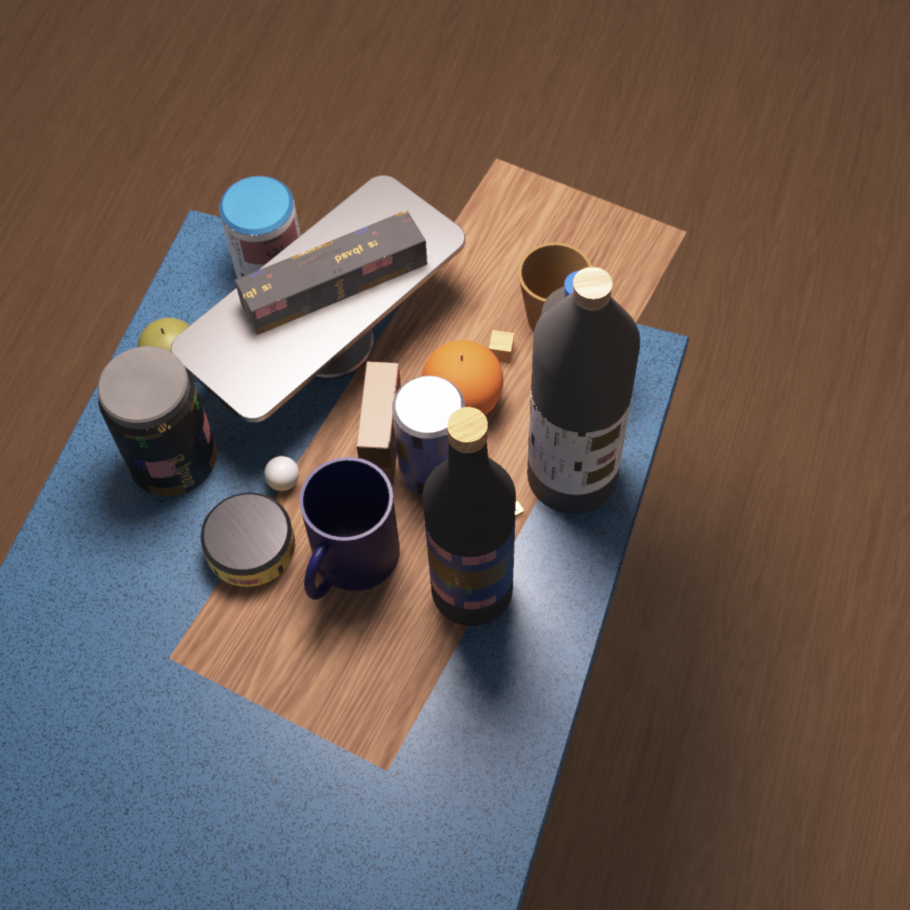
1. depth from camera for the bottle @ column 581, row 395
Tell me briefly.
Depth: 1.14 m.
2. How far away does the ball @ column 281, row 473 sit from the point where this was shot? Tell me briefly.
About 1.32 m.
3. which is nearer, the spot at pixel column 306, row 223 or the spot at pixel column 193, row 443
Answer in a sentence.
The spot at pixel column 193, row 443 is closest.
